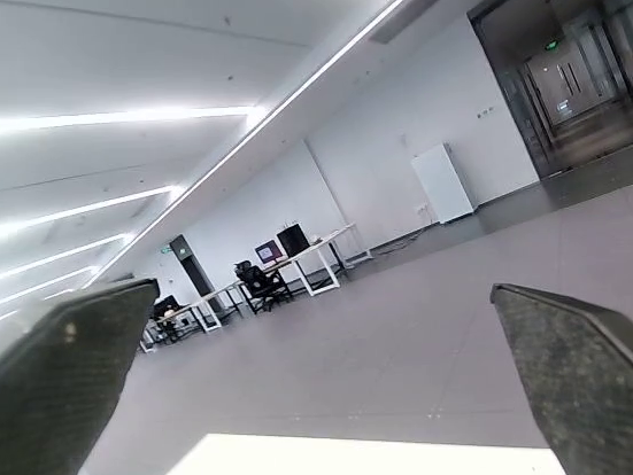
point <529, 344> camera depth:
7.7 cm
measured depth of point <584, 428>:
5.9 cm
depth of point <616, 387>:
5.2 cm
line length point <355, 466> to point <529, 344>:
46.4 cm
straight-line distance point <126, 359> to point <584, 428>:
9.5 cm
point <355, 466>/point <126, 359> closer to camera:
point <126, 359>
